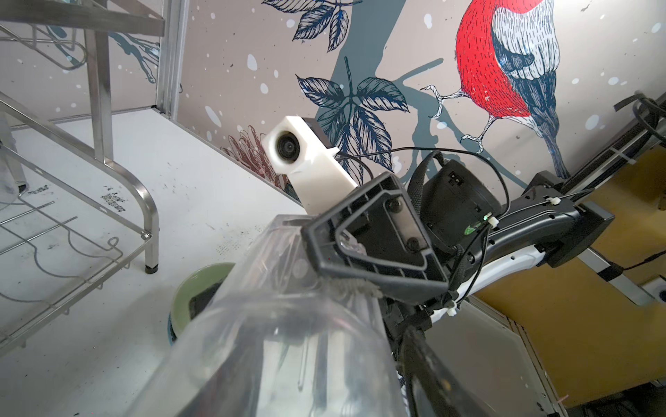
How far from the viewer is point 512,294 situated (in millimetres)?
740

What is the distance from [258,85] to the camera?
0.62 m

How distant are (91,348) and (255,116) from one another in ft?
1.82

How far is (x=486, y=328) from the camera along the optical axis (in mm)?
667

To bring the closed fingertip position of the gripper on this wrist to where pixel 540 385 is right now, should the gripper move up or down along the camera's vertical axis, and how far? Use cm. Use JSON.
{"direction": "down", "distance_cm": 39.0}

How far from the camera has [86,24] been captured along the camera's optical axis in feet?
0.47

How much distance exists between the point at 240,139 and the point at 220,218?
0.30 meters

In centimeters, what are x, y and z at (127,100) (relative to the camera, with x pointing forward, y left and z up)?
(61.7, 54.0, 25.3)

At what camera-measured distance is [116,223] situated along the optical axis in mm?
392

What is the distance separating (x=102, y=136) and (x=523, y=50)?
0.69 m

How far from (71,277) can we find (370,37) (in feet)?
2.10

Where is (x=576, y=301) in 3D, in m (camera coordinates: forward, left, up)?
(0.694, -0.725, -0.271)

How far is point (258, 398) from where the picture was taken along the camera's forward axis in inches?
2.45

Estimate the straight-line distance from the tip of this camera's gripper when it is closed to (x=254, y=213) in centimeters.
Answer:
50.4

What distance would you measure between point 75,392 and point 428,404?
0.38m

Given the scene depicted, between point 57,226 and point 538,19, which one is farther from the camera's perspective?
point 538,19

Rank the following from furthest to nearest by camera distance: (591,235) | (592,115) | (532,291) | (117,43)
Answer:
(532,291), (117,43), (592,115), (591,235)

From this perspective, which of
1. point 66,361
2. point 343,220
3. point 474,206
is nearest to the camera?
point 343,220

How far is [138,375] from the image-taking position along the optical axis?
0.921ft

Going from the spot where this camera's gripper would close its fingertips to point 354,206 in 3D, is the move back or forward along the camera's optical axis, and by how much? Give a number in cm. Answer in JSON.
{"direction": "forward", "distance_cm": 2.4}

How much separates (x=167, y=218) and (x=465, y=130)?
25.76 inches

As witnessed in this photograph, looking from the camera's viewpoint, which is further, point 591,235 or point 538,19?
point 538,19

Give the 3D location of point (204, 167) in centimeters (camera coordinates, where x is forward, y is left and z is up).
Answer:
(59.2, 32.2, 8.4)

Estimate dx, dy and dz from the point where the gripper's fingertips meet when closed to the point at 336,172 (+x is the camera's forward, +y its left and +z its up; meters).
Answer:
(0.073, -0.004, 0.071)

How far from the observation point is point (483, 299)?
776mm

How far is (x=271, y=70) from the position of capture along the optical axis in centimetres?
59.5

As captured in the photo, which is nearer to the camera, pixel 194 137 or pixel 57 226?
pixel 57 226
